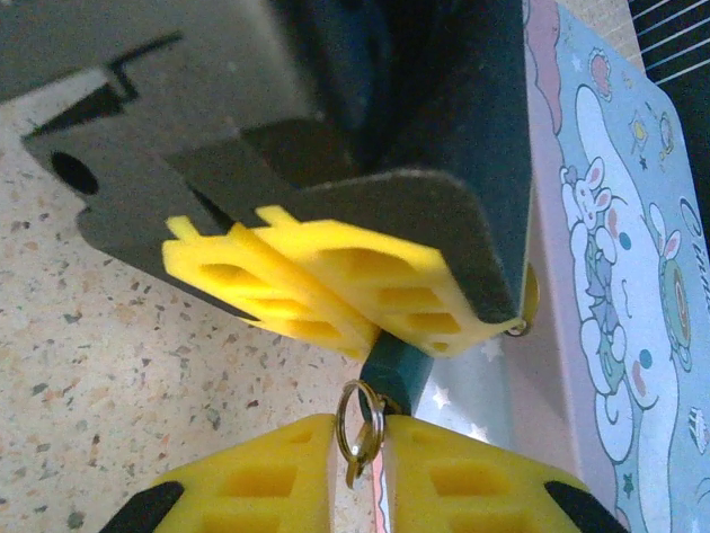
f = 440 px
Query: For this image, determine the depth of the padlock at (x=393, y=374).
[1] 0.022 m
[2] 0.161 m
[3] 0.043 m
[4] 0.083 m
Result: [4]
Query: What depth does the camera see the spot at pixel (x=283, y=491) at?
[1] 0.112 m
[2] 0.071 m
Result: [2]
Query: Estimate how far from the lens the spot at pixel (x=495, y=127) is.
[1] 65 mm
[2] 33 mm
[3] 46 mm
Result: [3]
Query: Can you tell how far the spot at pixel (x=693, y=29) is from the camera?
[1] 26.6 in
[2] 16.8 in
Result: [2]
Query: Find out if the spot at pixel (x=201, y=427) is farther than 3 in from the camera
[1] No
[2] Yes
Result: [2]
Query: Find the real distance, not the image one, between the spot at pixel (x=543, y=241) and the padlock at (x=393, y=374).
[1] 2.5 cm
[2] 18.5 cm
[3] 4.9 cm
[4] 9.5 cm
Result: [3]
